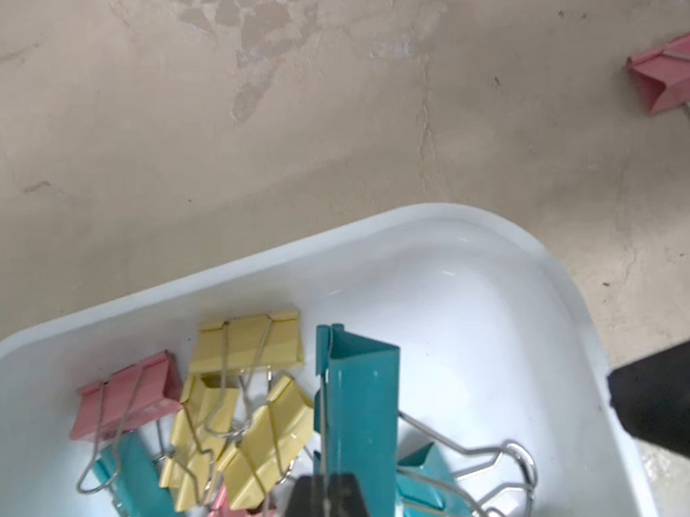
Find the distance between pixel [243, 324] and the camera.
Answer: 212 mm.
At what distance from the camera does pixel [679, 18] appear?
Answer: 197 mm.
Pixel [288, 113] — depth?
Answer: 217 mm.
